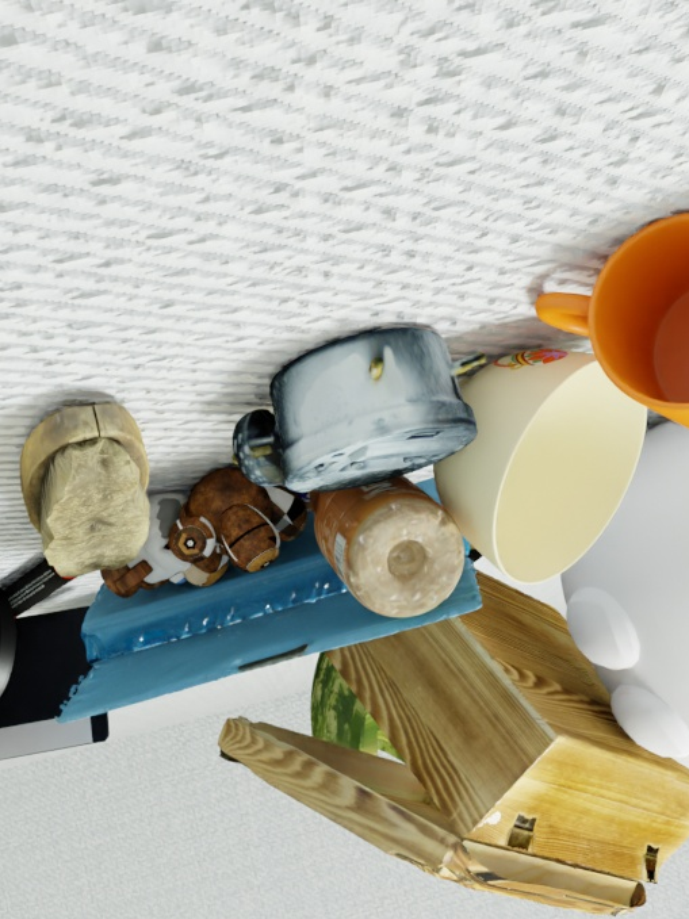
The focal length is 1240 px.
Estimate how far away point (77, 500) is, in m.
0.57
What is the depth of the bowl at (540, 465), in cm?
61.8
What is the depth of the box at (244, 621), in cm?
69.7
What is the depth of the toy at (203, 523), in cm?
69.2
